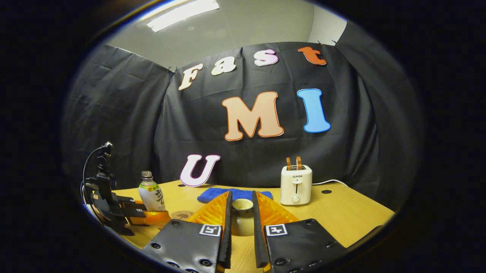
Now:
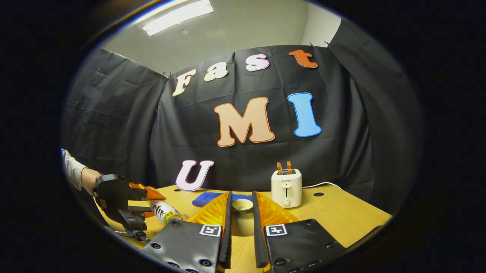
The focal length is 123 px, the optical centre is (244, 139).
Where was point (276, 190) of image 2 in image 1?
[286, 186]
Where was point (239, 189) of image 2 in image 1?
[245, 184]
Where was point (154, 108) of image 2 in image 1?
[160, 102]
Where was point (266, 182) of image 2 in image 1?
[274, 178]
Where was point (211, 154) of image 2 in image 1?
[217, 148]
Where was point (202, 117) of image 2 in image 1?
[210, 111]
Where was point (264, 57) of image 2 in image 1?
[273, 52]
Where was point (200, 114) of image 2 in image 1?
[207, 107]
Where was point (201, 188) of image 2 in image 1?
[206, 184]
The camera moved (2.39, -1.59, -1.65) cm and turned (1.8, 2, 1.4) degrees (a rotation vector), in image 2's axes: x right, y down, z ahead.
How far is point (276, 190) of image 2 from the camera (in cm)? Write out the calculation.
In image 1: (286, 186)
Lens distortion: too large to triangulate
Estimated depth ≈ 43.3 cm
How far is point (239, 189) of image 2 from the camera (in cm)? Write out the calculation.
In image 1: (245, 184)
Lens distortion: too large to triangulate
Estimated depth ≈ 76.0 cm
